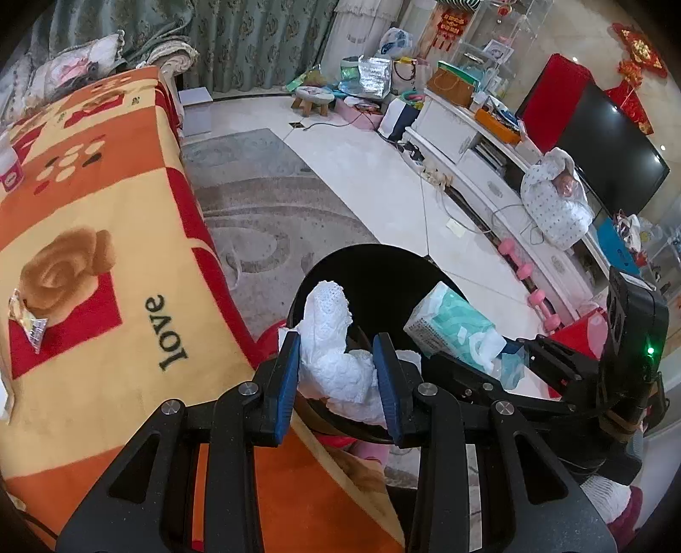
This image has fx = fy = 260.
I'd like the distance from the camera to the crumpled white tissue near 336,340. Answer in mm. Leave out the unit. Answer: 118
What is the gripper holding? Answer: It appears to be holding crumpled white tissue between its jaws.
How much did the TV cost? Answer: The photo can't tell me what the TV cost.
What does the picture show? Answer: A cluttered living room seen from a gripper camera, with a patterned cover on the left, a black bin in the middle, and a TV and white cabinet on the right.
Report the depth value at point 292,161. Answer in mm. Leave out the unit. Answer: 1145
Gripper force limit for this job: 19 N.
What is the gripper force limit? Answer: 19 N
